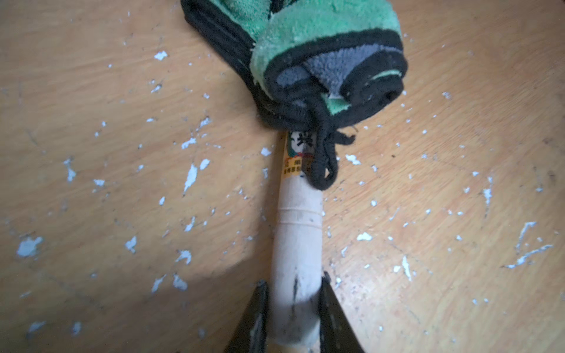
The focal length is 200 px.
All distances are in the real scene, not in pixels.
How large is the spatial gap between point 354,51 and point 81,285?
6.24 inches

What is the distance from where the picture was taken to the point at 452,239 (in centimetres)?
14.0

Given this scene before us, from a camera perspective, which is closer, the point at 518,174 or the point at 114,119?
the point at 114,119

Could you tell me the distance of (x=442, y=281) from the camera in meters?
0.130

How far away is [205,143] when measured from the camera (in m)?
0.120

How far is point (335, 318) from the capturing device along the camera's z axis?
0.230 ft

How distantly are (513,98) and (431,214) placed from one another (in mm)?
173

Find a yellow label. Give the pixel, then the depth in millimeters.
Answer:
(292, 166), 107 millimeters

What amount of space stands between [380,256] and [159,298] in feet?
0.406

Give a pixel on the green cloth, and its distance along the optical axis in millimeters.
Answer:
(324, 40), 87 millimeters

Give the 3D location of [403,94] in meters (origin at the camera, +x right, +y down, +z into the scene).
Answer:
(0.097, -0.067, 0.168)

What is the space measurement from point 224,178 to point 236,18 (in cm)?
10.2

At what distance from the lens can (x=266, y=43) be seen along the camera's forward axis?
3.76 inches

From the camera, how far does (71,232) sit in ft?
0.310

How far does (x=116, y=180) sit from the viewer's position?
0.343ft

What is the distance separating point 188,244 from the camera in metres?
0.104

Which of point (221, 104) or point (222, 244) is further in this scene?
point (221, 104)

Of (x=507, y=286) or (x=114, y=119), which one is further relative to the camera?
(x=507, y=286)

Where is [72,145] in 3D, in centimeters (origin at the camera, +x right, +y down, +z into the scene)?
(-11.5, -1.7, 10.4)

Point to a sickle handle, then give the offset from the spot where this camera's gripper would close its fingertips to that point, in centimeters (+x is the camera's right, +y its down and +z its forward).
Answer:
[297, 241], offset (0.4, -2.3, -0.3)
